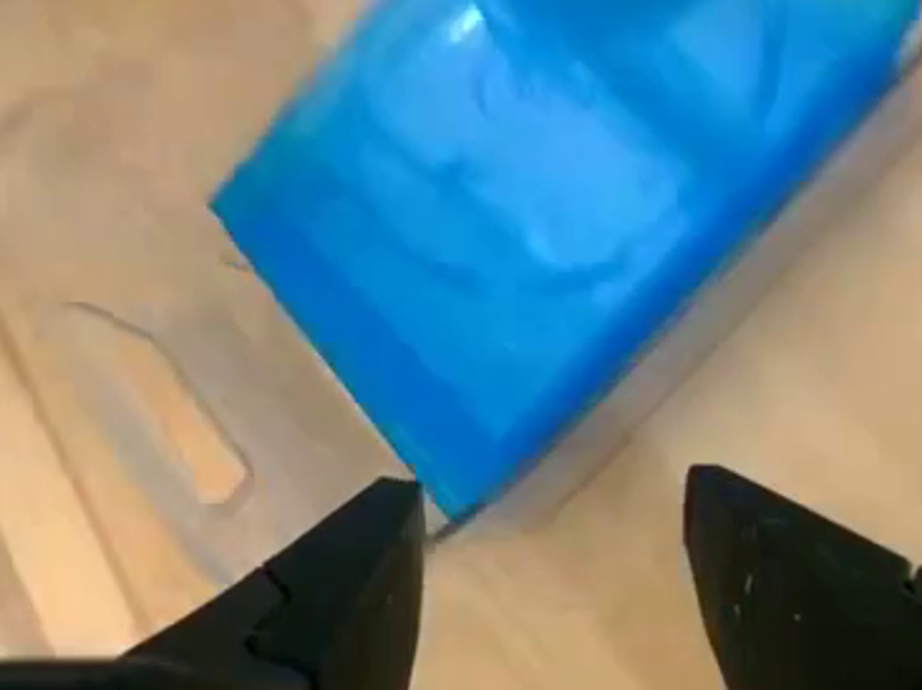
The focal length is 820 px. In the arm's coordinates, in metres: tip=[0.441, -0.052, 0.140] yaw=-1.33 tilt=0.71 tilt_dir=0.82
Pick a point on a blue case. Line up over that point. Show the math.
Blue case: at (580, 104)
Spot straight below the gripper: (730, 518)
Gap right in the image ≈ -0.026 m
Gap up in the image ≈ 0.110 m
Image right, in the arm's axes = (cos(yaw), sin(yaw)) = (cos(-1.33), sin(-1.33)) = (0.238, -0.971)
Image up, in the arm's axes = (-sin(yaw), cos(yaw)) = (0.971, 0.238)
Move = gap right · image right + gap up · image up = -0.026 · (0.238, -0.971) + 0.110 · (0.971, 0.238) = (0.101, 0.051) m
Goal = tip + move = (0.441, -0.052) + (0.101, 0.051) = (0.542, -0.001) m
Distance to move = √(0.101² + 0.051²) = 0.113 m
Lined up to begin with (within 0.02 m)? 0.113 ≥ 0.02, so no
